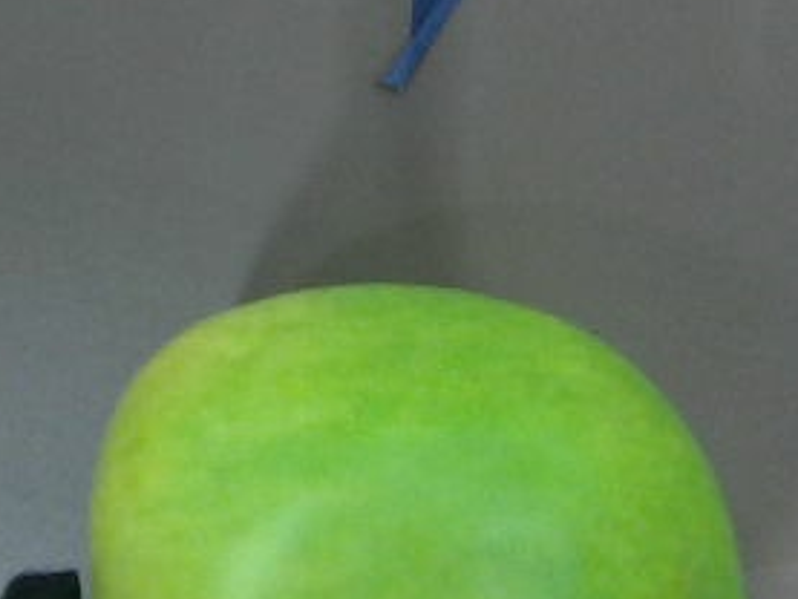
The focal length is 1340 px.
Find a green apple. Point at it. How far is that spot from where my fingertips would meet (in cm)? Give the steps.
Where the fingertips would meet: at (473, 597), depth: about 16.0 cm
Green apple: at (416, 563), depth: about 15.6 cm
Forward = object depth - fingertip depth = 15.6 - 16.0 = -0.4 cm
Right of the fingertips: about -0.7 cm
Down from the fingertips: about -0.5 cm
Straight-line distance = sqrt(forward^2 + right^2 + down^2) = sqrt((-0.4)^2 + (-0.7)^2 + (-0.5)^2) = 0.9 cm
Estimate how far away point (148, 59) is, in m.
0.197
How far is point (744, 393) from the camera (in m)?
0.191
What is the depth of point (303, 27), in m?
0.194
